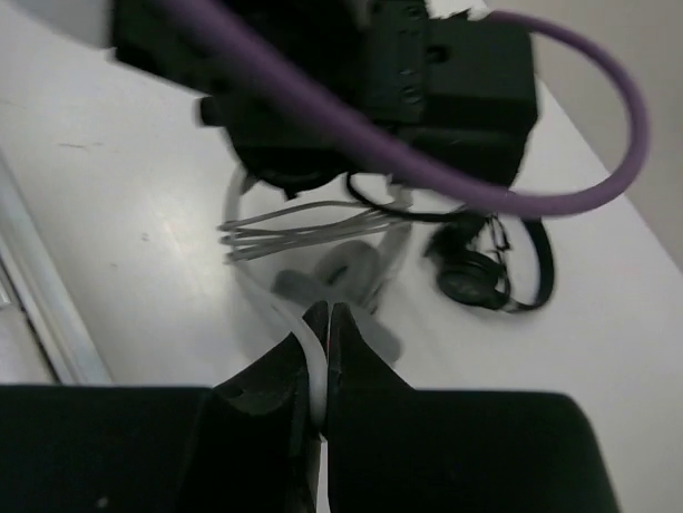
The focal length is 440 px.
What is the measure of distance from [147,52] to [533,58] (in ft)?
0.43

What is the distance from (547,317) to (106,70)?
23.81 inches

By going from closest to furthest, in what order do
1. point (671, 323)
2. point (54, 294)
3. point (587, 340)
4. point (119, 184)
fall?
point (54, 294), point (119, 184), point (587, 340), point (671, 323)

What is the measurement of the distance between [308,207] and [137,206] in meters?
0.18

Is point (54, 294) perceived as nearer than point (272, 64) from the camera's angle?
No

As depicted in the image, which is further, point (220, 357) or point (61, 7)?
point (220, 357)

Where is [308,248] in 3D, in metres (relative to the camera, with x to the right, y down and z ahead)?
(-0.037, -0.009, 0.486)

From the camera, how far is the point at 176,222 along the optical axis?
469 millimetres

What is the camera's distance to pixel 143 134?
1.604 feet

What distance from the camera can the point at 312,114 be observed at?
0.12 meters

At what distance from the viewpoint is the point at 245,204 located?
19.39 inches

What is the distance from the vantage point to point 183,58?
0.406 ft

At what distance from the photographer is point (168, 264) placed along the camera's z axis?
454mm

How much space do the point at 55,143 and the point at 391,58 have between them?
448mm

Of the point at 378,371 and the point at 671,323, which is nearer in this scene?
the point at 378,371

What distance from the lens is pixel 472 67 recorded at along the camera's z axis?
15.6cm

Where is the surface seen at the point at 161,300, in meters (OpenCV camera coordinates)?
(-0.182, 0.044, 0.442)

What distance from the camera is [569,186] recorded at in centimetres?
61.7

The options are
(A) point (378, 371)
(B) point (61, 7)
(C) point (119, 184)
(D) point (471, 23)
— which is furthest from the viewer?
(C) point (119, 184)

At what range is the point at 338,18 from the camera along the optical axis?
0.397 ft

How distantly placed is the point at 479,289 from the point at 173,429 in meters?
0.48

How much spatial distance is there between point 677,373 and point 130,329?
669 millimetres

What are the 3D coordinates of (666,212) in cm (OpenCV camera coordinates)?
(45.4, -6.1, 59.7)
